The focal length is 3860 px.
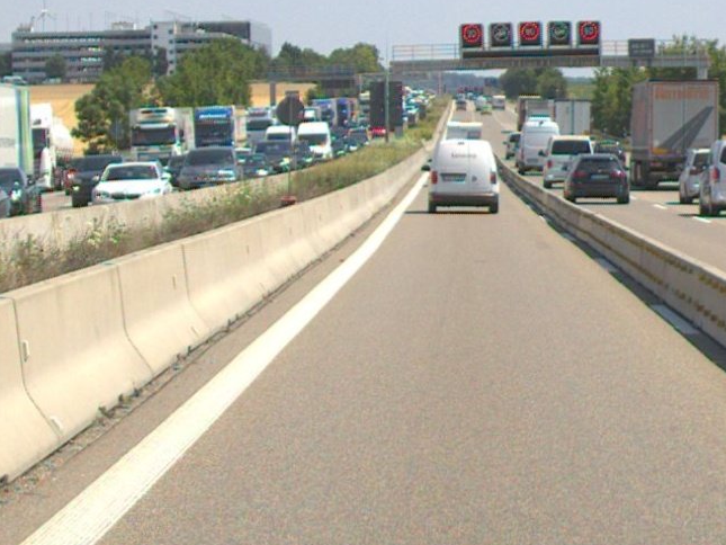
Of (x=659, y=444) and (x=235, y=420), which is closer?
(x=659, y=444)

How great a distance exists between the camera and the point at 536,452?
20469 millimetres

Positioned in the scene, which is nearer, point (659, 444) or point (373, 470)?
point (373, 470)

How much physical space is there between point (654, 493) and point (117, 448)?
3936 mm

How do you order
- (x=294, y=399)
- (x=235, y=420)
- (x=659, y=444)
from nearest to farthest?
(x=659, y=444)
(x=235, y=420)
(x=294, y=399)

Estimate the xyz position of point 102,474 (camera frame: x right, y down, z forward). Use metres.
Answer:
(-1.29, 0.99, 19.16)

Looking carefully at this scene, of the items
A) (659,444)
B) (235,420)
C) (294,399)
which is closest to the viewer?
(659,444)

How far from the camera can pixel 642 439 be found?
2127cm

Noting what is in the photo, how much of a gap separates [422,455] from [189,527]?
3.87 metres

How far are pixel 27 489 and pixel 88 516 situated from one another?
668 millimetres

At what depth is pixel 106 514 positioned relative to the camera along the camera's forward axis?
16848 millimetres

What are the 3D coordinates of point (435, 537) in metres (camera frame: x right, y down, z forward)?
(0.29, 1.07, 15.70)

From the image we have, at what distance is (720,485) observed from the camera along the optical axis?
18.3m

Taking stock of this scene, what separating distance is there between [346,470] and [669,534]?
3.45 metres

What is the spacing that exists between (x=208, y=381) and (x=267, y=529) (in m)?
10.2

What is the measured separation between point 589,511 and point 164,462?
3.44m

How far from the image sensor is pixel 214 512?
1690 centimetres

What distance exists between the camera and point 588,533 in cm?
1595

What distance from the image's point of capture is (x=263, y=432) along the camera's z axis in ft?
71.6

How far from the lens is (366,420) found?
74.9 feet

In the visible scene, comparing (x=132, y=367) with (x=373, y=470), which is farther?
(x=132, y=367)

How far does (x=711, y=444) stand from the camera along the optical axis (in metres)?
20.8

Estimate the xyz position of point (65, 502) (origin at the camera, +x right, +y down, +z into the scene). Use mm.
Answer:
(-1346, 1034, 17532)
